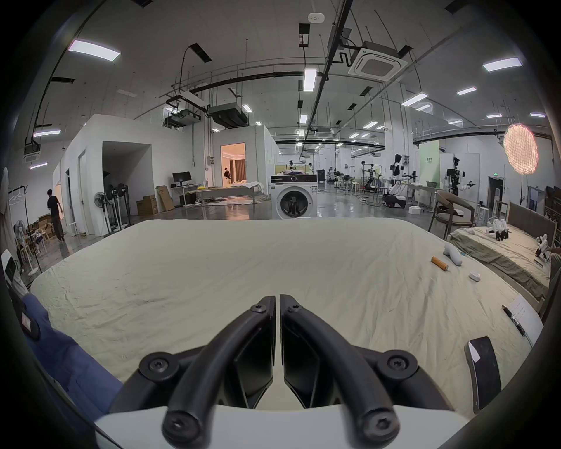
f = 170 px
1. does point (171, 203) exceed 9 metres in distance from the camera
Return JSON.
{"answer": false}
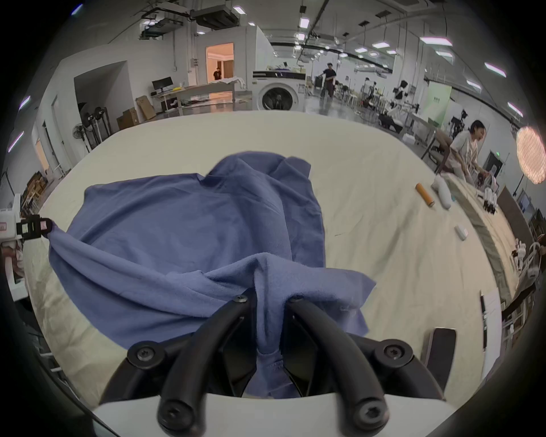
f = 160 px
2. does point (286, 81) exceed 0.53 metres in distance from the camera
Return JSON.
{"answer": true}
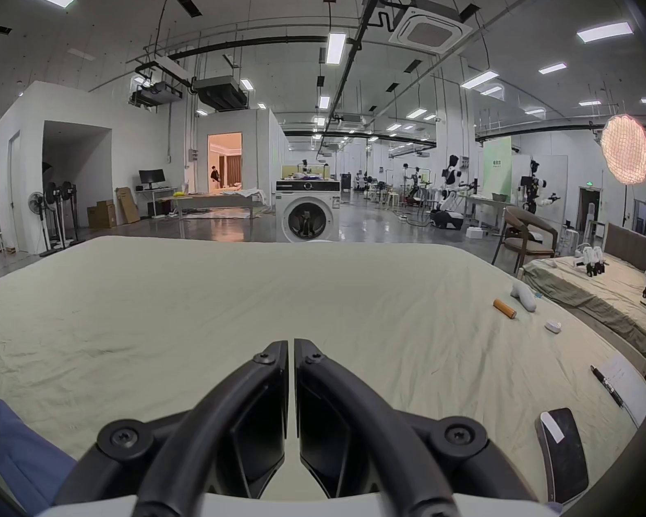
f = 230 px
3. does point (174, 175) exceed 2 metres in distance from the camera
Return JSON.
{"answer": true}
